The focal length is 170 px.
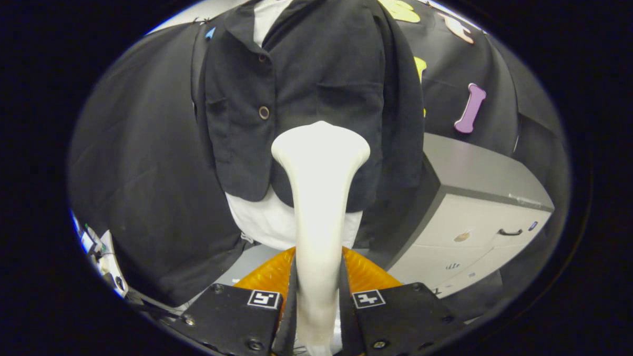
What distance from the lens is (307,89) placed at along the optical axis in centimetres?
21.5

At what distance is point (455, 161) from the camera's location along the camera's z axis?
23.6cm

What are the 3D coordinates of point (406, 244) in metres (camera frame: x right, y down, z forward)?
(0.186, 0.158, 0.288)

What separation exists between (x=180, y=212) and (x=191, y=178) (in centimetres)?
25.7

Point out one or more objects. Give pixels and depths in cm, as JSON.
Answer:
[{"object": "black button-front jacket", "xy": [316, 89], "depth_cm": 21.1}, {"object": "white garment steamer", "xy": [320, 199], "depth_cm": 12.8}, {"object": "white undershirt", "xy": [266, 223], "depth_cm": 34.6}]

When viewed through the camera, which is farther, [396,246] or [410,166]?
[396,246]

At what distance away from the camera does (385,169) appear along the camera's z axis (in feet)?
0.985

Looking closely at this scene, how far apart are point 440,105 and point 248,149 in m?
0.705

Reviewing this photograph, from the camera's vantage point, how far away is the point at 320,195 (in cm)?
12.9

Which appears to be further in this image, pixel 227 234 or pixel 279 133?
pixel 227 234

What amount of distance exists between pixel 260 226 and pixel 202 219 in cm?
88.2

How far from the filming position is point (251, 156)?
27.8cm

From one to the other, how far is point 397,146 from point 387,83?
12.6 cm

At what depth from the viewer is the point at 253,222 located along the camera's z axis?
0.363m

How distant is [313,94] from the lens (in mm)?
217

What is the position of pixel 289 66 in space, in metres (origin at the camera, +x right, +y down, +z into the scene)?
(-0.042, -0.198, 0.204)

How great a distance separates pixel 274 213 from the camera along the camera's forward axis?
329 mm

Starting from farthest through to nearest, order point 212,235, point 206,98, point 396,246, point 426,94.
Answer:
point 212,235 > point 426,94 > point 396,246 > point 206,98
